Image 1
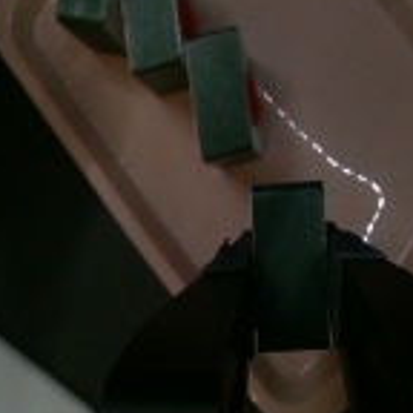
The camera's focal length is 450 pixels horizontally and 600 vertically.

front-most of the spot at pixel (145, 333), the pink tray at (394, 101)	spot at pixel (145, 333)
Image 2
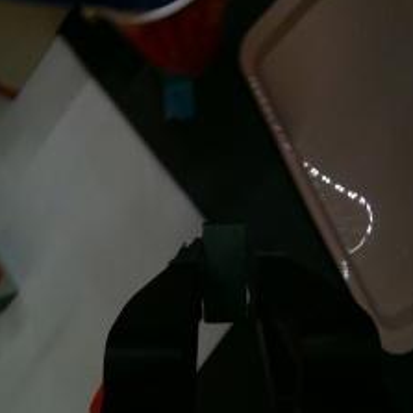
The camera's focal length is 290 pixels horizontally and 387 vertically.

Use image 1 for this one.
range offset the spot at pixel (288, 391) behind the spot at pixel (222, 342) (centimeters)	11.3
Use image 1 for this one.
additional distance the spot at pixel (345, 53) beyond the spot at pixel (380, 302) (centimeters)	10.9
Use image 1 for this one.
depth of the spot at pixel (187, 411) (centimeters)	7.2
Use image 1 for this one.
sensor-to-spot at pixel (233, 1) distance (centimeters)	20.8
